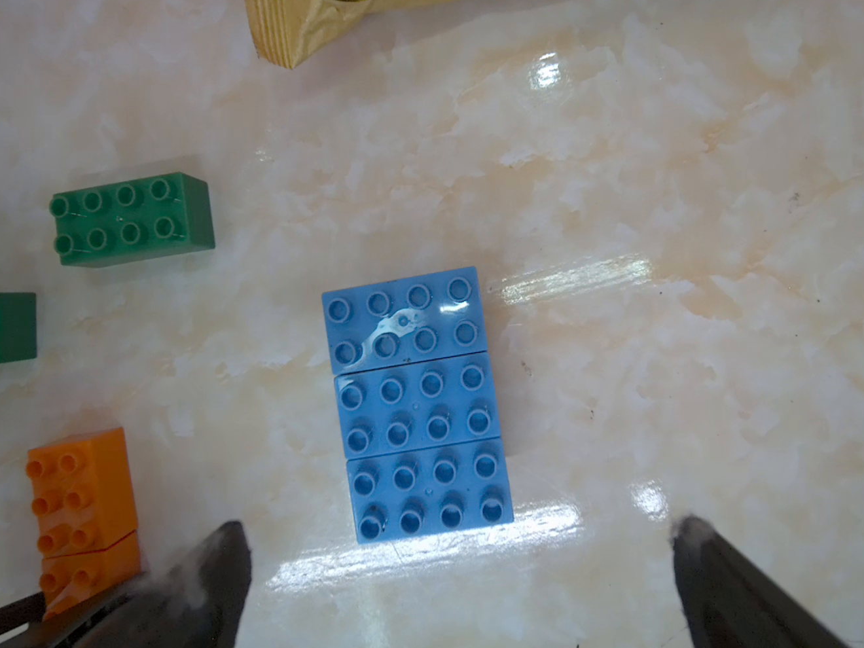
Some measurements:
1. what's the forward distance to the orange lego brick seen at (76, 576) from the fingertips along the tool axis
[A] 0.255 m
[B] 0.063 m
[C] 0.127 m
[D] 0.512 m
B
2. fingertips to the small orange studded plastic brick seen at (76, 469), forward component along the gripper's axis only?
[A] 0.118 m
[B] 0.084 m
B
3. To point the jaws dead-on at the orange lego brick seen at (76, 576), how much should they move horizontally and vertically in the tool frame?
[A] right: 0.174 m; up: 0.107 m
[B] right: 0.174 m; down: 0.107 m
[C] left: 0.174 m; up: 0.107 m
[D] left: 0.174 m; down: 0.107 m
D
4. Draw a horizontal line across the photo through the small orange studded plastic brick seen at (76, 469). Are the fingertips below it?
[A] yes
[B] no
A
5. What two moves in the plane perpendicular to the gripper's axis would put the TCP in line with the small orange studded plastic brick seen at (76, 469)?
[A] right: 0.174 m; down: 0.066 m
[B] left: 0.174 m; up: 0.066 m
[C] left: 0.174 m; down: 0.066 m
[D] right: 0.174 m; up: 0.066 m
C
